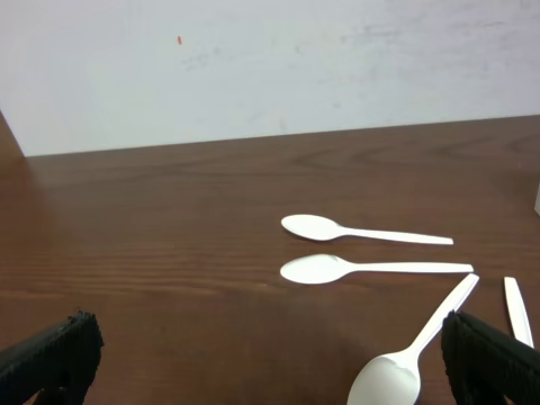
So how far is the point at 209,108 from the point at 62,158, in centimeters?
I get 29.0cm.
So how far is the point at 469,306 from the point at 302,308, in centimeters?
I get 13.3cm.
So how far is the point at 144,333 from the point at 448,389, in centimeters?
I get 23.2cm.
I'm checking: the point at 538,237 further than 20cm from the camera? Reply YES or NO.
YES.
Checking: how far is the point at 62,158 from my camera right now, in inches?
Maybe 25.4in.
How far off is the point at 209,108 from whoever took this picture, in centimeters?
The camera is 58.7cm from the point at 209,108.
